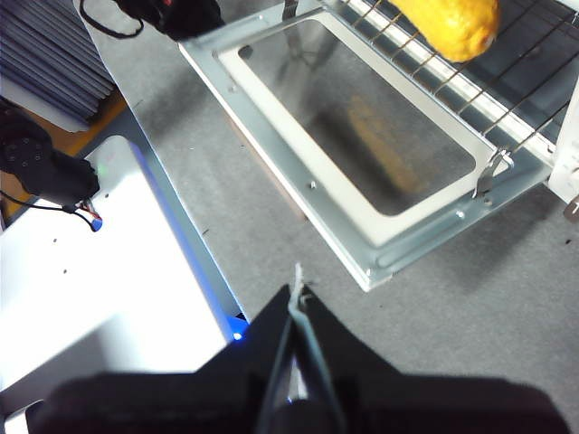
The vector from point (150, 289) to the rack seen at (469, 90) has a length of 373mm.
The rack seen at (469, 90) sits 350mm from the camera.
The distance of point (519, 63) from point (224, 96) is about 251mm.
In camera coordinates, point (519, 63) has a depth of 349mm.
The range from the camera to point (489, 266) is 322mm.
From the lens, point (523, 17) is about 359mm away.
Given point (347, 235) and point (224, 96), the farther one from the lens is point (224, 96).
